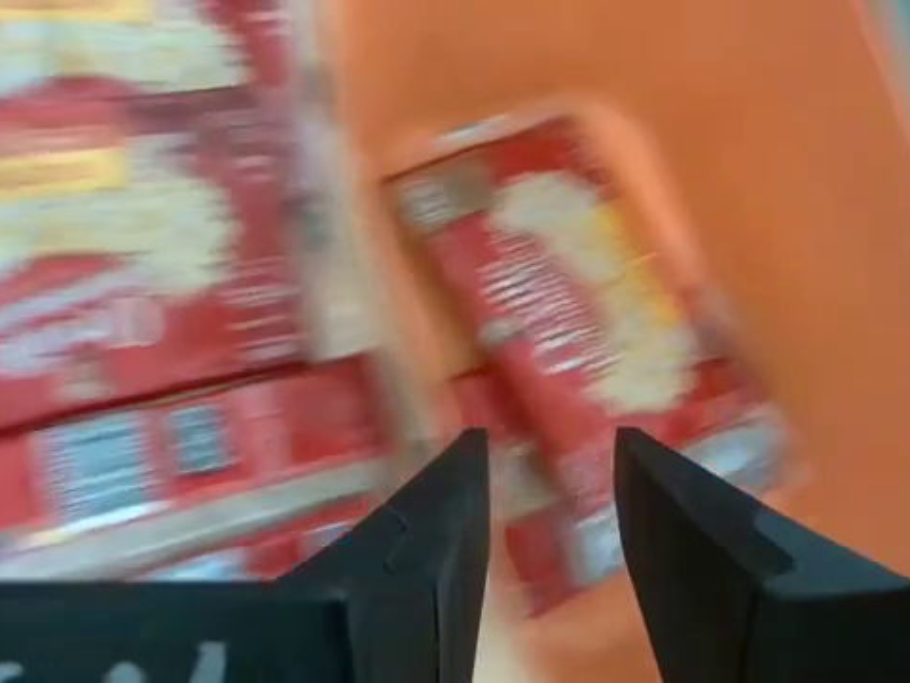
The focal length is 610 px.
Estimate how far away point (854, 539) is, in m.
0.282
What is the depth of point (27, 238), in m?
0.227
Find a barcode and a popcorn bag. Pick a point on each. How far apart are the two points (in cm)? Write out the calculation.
Barcode: pixel (198, 446), depth ≈ 22.6 cm
Popcorn bag: pixel (97, 295), depth ≈ 23.1 cm
Offset across the image ≈ 7.0 cm
Depth offset = 23.1 - 22.6 = 0.5 cm
Straight-line distance = √(offset across the image² + depth offset²) = √(7.0² + 0.5²) = 7.0 cm
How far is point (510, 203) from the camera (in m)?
0.265
